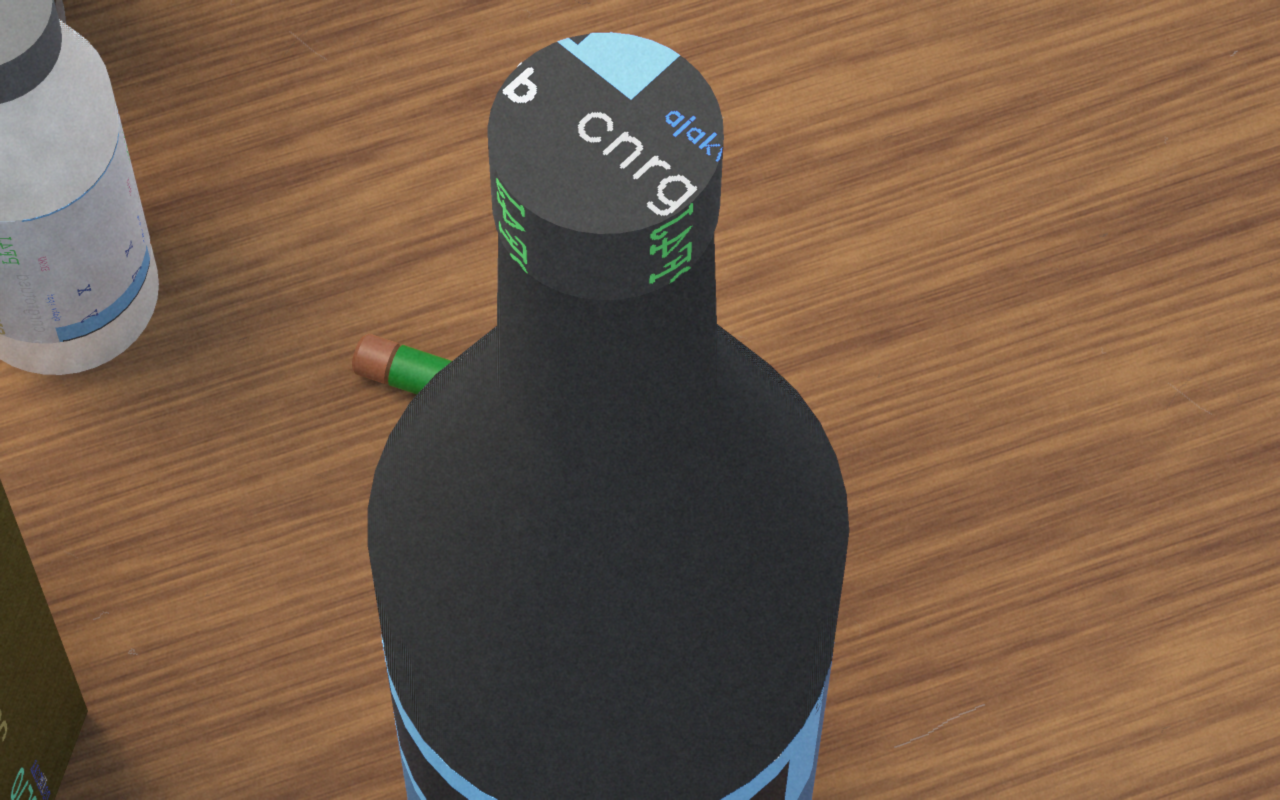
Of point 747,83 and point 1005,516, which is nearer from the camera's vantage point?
point 1005,516

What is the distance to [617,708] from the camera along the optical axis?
1.643 feet

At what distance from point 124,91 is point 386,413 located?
10.6 cm

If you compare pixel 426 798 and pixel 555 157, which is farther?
pixel 426 798

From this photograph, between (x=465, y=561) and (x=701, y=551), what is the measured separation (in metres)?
0.036

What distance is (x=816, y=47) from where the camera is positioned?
0.786 m

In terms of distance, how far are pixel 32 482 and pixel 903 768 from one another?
0.660ft

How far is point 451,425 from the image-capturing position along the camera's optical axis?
0.492 metres

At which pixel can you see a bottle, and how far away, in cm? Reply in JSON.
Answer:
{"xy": [607, 480], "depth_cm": 47.2}

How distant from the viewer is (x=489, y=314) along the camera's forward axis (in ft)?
2.467

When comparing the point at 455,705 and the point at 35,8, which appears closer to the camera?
the point at 455,705

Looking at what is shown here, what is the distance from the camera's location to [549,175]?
0.418m

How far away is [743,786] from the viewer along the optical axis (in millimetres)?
541

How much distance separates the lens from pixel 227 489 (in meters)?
0.731

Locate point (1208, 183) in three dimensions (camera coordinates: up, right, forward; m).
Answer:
(0.050, 0.132, 0.769)

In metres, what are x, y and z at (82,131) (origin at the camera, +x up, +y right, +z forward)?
(0.055, -0.113, 0.675)

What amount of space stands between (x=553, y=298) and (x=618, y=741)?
0.097 m

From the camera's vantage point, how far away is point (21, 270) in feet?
2.303
